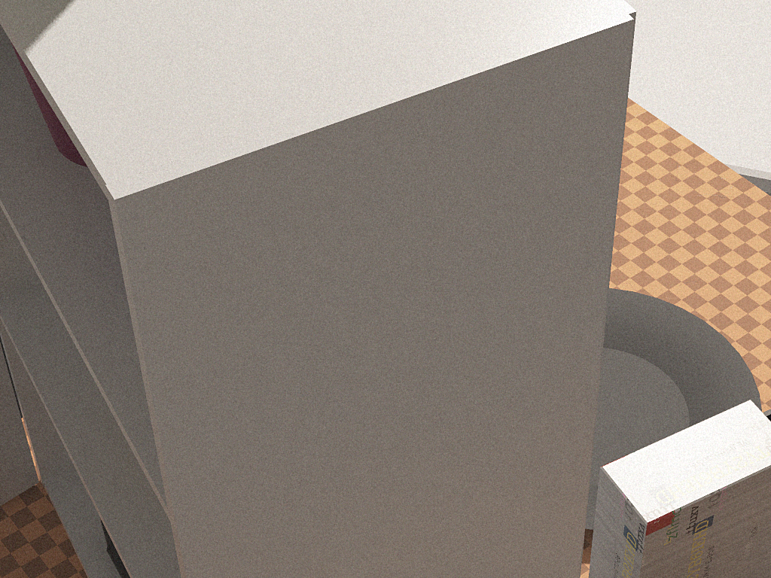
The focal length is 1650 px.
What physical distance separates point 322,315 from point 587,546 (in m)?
0.453

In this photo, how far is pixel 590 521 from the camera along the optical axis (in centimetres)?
94.4

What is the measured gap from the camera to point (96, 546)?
3.117 feet

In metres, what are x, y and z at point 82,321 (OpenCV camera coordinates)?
(-0.119, 0.013, 0.649)

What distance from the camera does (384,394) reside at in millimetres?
584

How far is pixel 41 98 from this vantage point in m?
0.692

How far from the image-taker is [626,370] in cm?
104.0

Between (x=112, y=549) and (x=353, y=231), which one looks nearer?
(x=353, y=231)

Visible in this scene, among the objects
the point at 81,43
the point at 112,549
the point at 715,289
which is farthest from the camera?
the point at 715,289

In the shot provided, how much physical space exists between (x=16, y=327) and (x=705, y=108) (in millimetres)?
1288

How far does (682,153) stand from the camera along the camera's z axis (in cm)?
119.4

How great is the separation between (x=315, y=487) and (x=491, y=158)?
0.146 metres

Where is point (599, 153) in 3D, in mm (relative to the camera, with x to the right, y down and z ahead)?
(72, -46, 556)

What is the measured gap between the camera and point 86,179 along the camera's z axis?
71.0cm

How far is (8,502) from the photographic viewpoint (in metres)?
0.984

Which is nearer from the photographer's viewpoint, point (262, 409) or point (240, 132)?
point (240, 132)

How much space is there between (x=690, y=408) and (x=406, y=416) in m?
0.456

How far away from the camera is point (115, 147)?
19.09 inches

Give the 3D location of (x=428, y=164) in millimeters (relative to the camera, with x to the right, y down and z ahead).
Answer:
(14, -39, 520)

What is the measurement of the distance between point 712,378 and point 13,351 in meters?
0.425

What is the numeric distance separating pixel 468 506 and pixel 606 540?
15.6 centimetres

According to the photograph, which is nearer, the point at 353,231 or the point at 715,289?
the point at 353,231

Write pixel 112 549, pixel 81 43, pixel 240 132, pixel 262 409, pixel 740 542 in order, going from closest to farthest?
pixel 240 132, pixel 81 43, pixel 262 409, pixel 740 542, pixel 112 549
